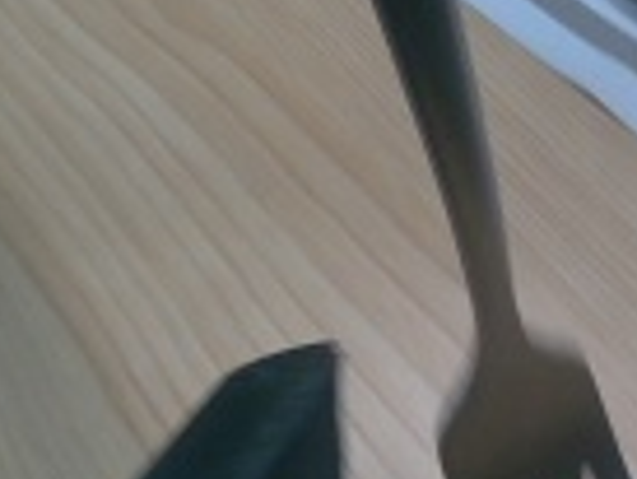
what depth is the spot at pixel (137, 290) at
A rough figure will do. I'd say 10 inches.
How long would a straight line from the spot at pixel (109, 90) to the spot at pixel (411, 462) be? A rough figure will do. ~6 inches
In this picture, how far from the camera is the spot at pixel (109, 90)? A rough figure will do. Roughly 12 inches.
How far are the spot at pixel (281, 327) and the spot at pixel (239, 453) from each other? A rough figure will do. Roughly 6 inches in a straight line.
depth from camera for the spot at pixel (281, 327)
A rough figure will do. Close to 9 inches.
